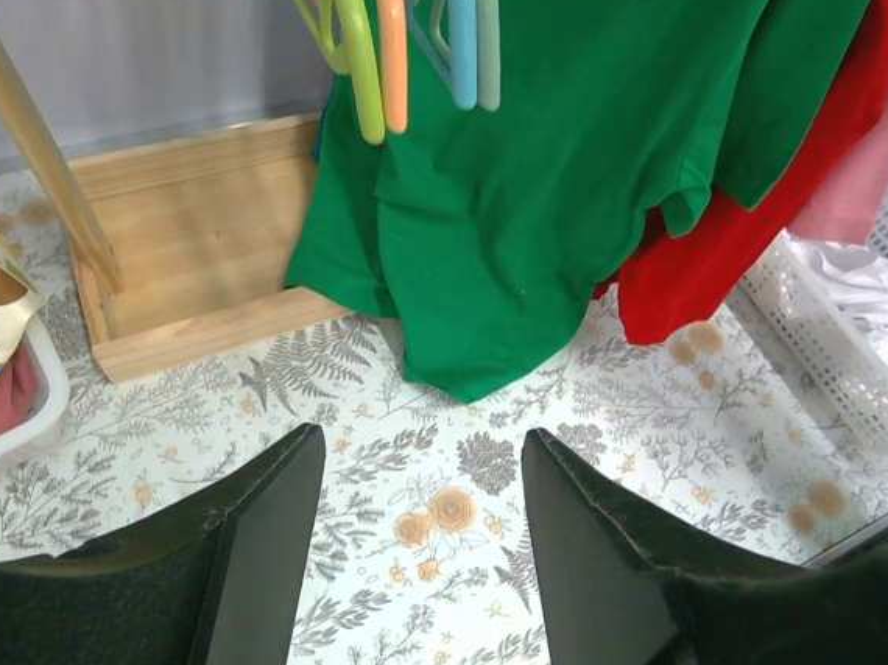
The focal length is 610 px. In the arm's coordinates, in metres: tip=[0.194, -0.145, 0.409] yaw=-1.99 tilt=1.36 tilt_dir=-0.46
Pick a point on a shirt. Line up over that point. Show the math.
Shirt: pixel (552, 168)
Going straight down, the gripper lands at: (351, 609)
Offset right in the picture ~ 0.140 m
Offset up in the picture ~ 0.321 m
Picture right, in the arm's axes = (cos(yaw), sin(yaw)) = (cos(-1.99), sin(-1.99)) = (-0.407, -0.913)
Picture up, in the arm's axes = (-sin(yaw), cos(yaw)) = (0.913, -0.407)
Move = offset right * picture right + offset up * picture up = 0.140 * (-0.407, -0.913) + 0.321 * (0.913, -0.407) = (0.236, -0.258) m
Goal = tip + move = (0.194, -0.145) + (0.236, -0.258) = (0.430, -0.403) m
Length of the move = sqrt(0.236**2 + (-0.258)**2) = 0.350 m
Lined up to begin with (within 0.02 m)? 0.350 >= 0.02, so no
